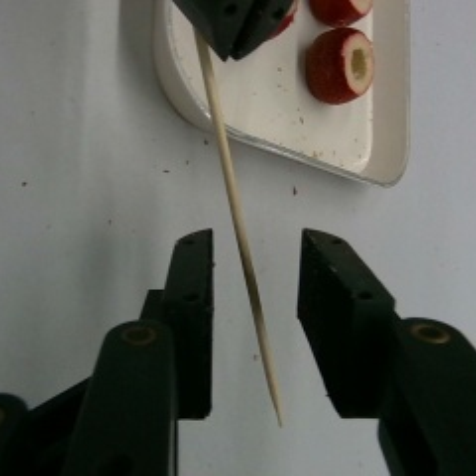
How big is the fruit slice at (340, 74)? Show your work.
True size: about 2.9 cm
Edge pixels: (340, 28), (340, 102)
Size in the image = 102 - 28 = 74 px
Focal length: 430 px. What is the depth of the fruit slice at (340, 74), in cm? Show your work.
Distance = focal length * true size / size in the image = 430 * 2.9 / 74 = 16.9 cm
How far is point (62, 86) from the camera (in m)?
0.118
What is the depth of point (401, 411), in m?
0.063
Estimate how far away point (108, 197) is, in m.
0.127
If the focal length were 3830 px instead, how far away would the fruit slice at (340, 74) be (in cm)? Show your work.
Distance = focal length * true size / size in the image = 3830 * 2.9 / 74 = 150.1 cm
